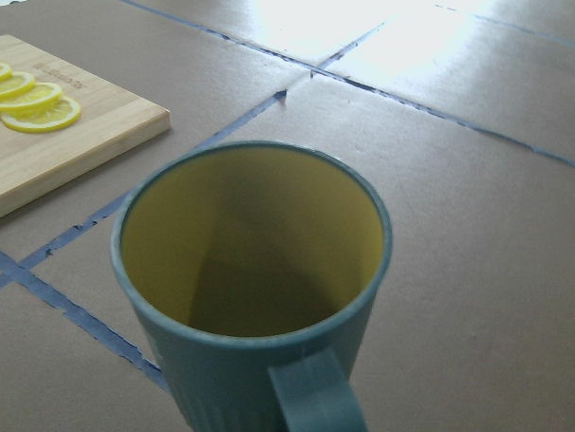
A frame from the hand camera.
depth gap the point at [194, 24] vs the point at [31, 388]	38.4 centimeters
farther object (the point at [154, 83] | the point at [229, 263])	The point at [154, 83]
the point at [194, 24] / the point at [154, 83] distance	18.3 centimeters
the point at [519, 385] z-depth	24.7 centimeters
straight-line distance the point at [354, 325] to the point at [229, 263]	7.8 centimeters
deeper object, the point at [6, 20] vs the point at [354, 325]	The point at [6, 20]
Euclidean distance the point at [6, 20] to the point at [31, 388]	50.9 centimeters
